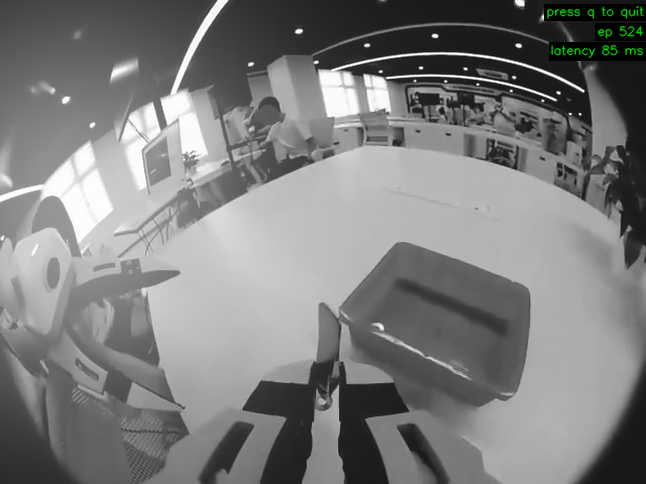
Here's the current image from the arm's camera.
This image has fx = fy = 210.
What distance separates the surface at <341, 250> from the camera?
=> The distance between the lens and the surface at <341, 250> is 34 centimeters.
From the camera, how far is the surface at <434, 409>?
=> Relative to the camera, the surface at <434, 409> sits at a depth of 13 centimeters.
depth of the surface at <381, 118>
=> From where the picture was taken, the surface at <381, 118> is about 235 centimeters away.
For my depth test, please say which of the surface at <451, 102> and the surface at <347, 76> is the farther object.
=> From the camera's viewpoint, the farther of the surface at <451, 102> and the surface at <347, 76> is the surface at <347, 76>.
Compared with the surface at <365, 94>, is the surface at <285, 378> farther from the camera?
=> No.
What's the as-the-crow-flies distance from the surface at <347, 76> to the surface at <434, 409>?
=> The segment joining the surface at <347, 76> and the surface at <434, 409> has a length of 625 centimeters.
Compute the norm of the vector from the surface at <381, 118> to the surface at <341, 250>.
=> The vector from the surface at <381, 118> to the surface at <341, 250> has a length of 280 centimeters.
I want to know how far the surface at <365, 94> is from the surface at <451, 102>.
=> The estimated distance from the surface at <451, 102> to the surface at <365, 94> is 241 centimeters.
